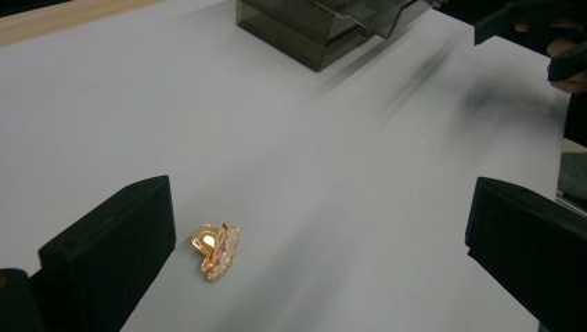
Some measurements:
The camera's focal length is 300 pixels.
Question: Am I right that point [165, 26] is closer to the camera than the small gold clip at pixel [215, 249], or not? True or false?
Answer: false

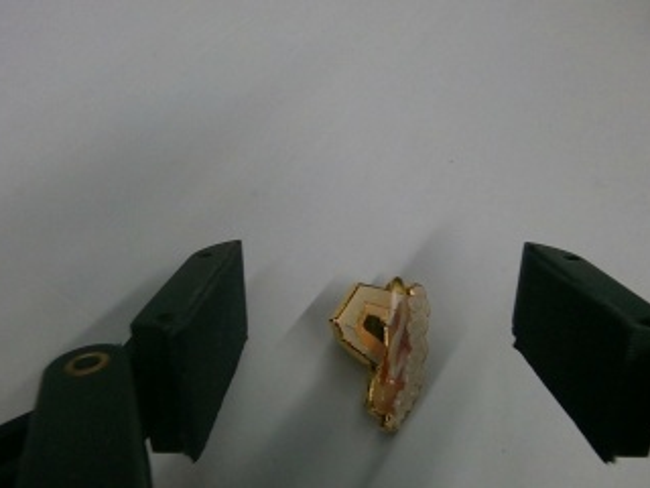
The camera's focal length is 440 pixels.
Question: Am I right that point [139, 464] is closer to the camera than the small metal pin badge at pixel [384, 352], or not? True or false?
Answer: true

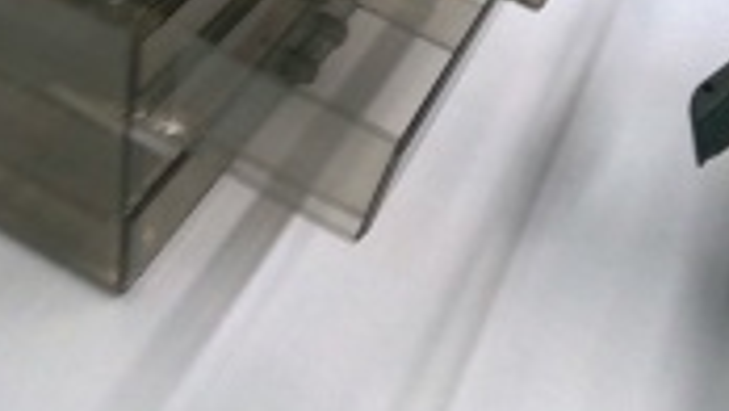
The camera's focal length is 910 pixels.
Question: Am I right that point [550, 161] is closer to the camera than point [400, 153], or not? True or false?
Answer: false

